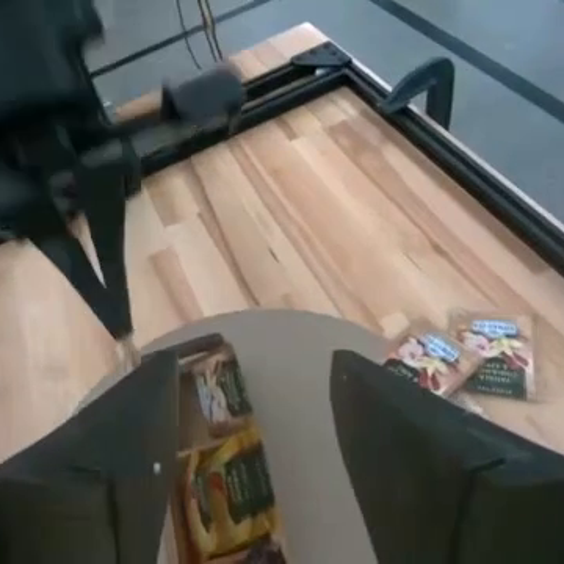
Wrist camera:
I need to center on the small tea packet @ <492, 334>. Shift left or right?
Relative to the gripper, the small tea packet @ <492, 334> is on the right.
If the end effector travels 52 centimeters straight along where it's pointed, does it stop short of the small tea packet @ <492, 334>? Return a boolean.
False
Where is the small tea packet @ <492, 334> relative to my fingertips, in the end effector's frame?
Using the gripper's own axes, the move from the fingertips to the small tea packet @ <492, 334> is 21.9 centimeters to the right, 12.8 centimeters down and 27.7 centimeters forward.
